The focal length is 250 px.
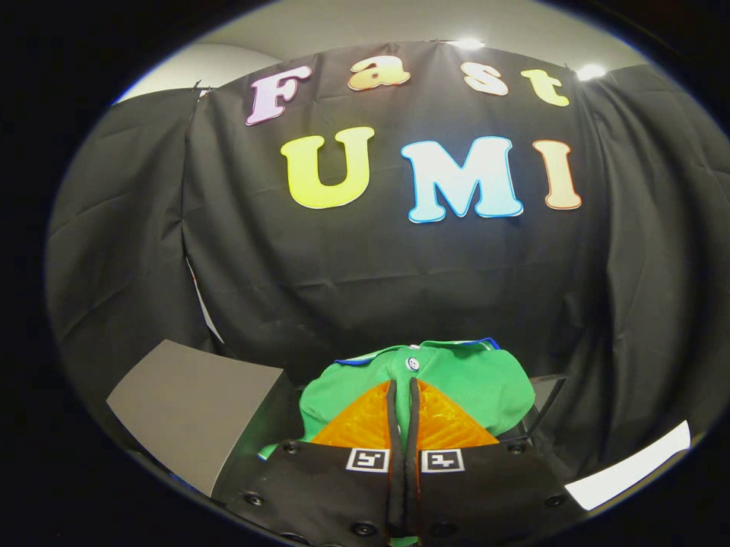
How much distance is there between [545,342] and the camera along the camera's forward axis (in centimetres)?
78.1

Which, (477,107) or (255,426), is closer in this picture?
(255,426)

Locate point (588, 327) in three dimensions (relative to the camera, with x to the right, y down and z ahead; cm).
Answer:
(93.0, 26.7, 68.4)

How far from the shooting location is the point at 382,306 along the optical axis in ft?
2.724

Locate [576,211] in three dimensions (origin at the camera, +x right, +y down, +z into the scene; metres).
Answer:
(0.721, -0.265, 0.592)

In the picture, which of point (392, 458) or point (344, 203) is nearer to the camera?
point (392, 458)

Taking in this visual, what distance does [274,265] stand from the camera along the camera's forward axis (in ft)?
2.772

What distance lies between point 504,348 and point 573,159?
87.9 cm

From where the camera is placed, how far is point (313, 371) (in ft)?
3.186

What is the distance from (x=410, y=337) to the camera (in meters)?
0.846

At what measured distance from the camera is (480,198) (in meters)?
0.649

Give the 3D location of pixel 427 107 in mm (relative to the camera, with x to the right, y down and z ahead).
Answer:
(164, -617, 590)

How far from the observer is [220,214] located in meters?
0.753

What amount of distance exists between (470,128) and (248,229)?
2.747 feet

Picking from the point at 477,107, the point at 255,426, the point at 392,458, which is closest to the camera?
the point at 392,458

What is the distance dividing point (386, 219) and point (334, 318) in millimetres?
441

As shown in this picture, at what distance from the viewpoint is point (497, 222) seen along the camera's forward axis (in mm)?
658

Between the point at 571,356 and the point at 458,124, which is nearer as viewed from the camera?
the point at 458,124

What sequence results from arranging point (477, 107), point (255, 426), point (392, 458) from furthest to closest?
point (477, 107) > point (255, 426) > point (392, 458)

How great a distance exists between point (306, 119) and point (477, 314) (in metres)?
0.998

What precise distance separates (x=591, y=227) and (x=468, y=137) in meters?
0.579

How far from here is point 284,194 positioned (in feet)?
2.510

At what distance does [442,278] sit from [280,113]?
902 millimetres
